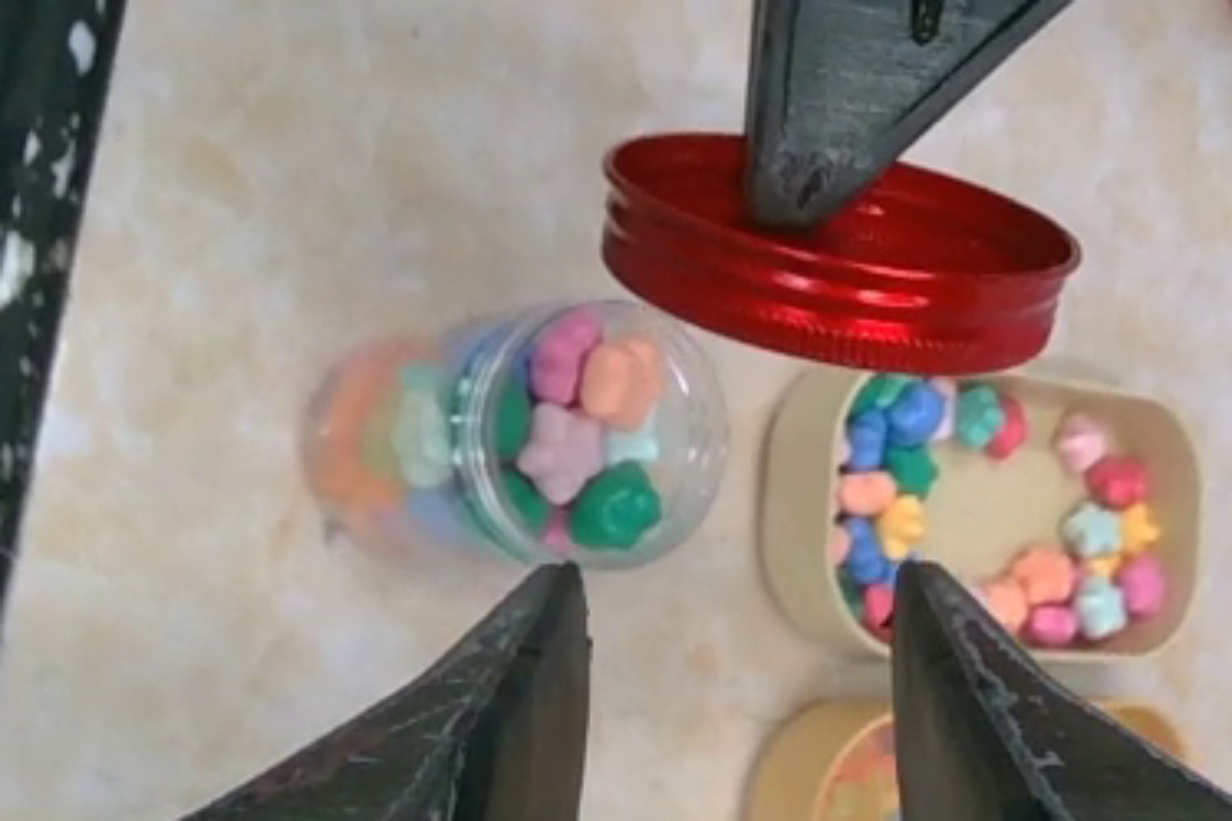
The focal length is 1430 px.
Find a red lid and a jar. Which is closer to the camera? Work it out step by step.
Red lid: pixel (917, 285), depth ≈ 17.4 cm
Jar: pixel (512, 433), depth ≈ 33.3 cm
Comparison: 17.4 < 33.3
Answer: red lid
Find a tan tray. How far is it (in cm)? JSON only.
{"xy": [996, 502], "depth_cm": 54.9}
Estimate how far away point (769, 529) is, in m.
0.475
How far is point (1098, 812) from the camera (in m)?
0.085
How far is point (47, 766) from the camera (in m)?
0.355
